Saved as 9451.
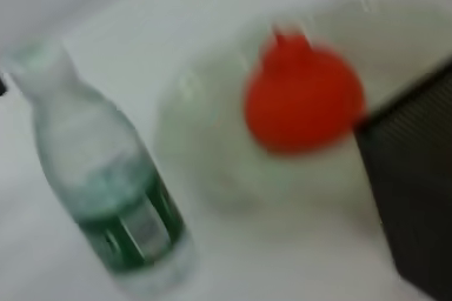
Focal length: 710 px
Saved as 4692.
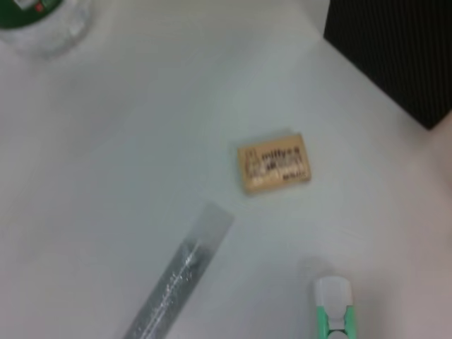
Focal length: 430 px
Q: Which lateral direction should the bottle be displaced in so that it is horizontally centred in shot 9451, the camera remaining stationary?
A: right
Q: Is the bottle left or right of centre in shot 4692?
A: left
